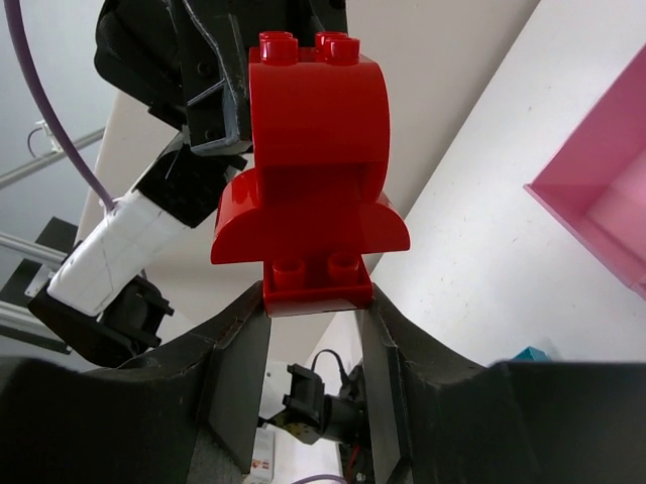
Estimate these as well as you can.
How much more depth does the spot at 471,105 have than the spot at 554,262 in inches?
Something like 11.8 in.

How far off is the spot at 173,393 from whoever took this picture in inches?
Somewhere near 2.3 in.

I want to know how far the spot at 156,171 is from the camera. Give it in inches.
Depth: 11.7 in.

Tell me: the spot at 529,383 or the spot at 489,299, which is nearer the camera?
The spot at 529,383 sits closer.

